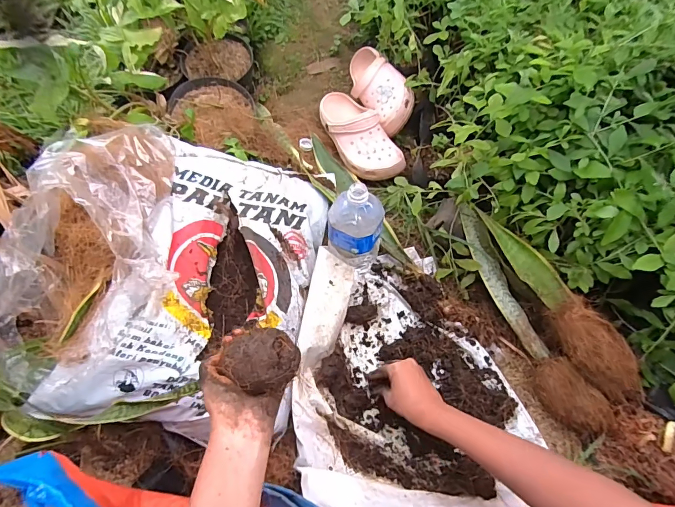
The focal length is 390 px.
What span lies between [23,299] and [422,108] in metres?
0.772

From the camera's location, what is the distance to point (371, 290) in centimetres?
72.8

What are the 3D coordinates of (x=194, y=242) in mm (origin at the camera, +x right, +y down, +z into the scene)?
(-237, -18, 654)

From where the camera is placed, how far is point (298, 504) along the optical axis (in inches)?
19.75

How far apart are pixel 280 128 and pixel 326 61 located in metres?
0.274

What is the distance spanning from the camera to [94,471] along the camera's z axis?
1.806ft

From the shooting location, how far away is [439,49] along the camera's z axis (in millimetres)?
804

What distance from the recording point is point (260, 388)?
15.34 inches

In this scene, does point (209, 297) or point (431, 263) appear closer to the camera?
point (209, 297)

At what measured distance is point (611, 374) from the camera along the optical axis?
0.552m

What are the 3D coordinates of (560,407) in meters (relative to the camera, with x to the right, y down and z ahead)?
(0.327, 0.225, 0.576)

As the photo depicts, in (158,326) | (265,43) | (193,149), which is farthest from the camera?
(265,43)

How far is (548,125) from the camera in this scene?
632mm

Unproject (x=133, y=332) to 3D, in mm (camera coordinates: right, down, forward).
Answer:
(-277, 107, 537)

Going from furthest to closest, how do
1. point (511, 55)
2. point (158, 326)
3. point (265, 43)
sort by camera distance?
point (265, 43)
point (511, 55)
point (158, 326)

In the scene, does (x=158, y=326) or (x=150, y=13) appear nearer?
(x=158, y=326)

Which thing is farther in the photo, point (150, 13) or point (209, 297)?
point (150, 13)

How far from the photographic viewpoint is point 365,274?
0.741 m

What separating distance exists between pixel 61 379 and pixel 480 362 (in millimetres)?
607

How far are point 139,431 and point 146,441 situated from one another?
1.8 centimetres

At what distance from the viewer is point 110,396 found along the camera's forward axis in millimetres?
531

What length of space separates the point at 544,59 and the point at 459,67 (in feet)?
0.462

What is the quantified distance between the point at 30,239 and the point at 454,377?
0.612 meters
